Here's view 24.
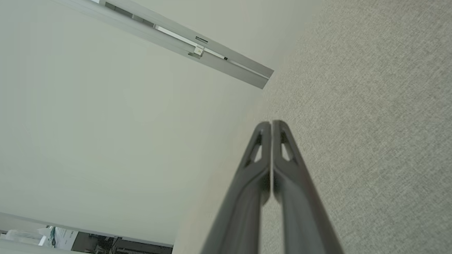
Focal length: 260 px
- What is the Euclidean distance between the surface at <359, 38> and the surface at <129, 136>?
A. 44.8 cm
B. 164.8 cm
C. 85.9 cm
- C
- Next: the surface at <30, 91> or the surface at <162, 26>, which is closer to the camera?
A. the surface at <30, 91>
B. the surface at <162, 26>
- B
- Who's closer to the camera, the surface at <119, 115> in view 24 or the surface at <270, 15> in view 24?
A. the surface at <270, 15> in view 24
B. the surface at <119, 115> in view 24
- A
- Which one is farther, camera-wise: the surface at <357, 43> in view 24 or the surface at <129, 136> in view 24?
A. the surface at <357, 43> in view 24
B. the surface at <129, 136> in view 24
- B
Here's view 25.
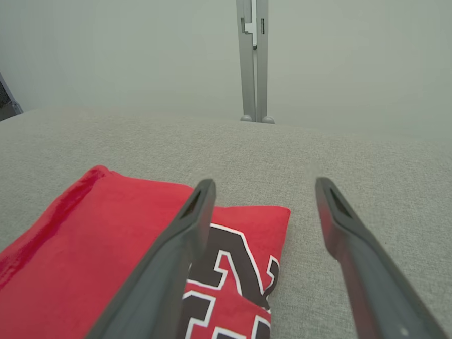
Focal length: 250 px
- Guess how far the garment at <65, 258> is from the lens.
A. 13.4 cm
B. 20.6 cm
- B
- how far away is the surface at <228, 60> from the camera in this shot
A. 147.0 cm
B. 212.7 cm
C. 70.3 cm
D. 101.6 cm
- C
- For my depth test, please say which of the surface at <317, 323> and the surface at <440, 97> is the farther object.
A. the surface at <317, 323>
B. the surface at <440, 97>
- B
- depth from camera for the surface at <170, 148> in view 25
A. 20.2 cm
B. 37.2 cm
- B
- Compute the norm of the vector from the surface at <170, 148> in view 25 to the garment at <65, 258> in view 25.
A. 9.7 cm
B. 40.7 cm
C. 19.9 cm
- C
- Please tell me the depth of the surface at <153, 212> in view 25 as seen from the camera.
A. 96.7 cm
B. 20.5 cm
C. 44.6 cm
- B
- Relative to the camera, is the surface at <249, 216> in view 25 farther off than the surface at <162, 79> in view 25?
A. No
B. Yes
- A
